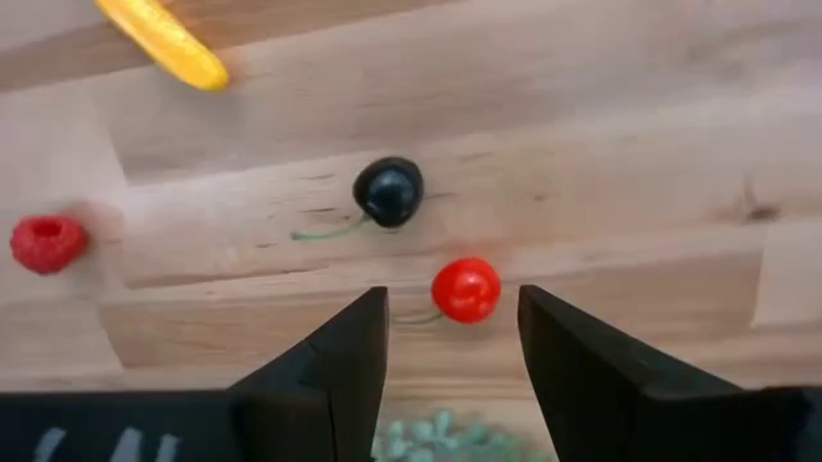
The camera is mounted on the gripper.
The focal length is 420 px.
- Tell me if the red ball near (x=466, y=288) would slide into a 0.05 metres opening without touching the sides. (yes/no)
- yes
